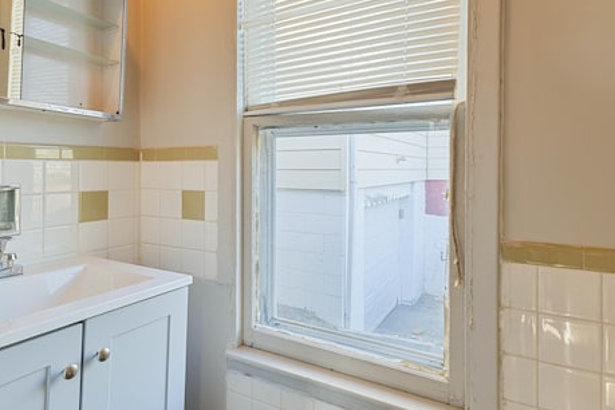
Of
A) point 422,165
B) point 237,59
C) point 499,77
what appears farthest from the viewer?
point 237,59

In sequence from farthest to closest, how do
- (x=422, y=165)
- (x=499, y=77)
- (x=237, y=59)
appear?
(x=237, y=59) → (x=422, y=165) → (x=499, y=77)

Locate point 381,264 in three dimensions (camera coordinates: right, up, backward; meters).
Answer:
(0.21, -0.17, -1.21)

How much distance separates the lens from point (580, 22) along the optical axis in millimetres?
857

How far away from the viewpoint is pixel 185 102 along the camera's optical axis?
145 centimetres

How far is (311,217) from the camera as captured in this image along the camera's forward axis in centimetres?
131

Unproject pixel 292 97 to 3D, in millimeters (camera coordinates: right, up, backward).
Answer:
(-48, 341, -1272)

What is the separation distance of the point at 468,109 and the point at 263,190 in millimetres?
686

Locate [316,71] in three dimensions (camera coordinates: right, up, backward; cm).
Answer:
(3, 40, -122)

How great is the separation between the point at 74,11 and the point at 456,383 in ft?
5.11

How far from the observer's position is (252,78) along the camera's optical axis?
1342 mm

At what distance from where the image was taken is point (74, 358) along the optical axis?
0.93 m

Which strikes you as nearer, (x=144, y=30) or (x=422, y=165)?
(x=422, y=165)

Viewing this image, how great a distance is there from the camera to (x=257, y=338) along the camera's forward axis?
1379 millimetres

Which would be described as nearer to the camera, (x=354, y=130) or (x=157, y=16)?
(x=354, y=130)

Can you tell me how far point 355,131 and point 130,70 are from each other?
932 millimetres

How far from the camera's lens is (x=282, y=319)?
1.39 metres

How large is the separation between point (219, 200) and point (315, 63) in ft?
1.81

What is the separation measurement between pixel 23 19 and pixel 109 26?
28 centimetres

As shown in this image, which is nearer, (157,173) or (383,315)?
(383,315)

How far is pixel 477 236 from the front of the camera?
3.21 feet

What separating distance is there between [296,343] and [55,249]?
0.84 meters

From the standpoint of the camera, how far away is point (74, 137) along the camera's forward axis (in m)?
1.35
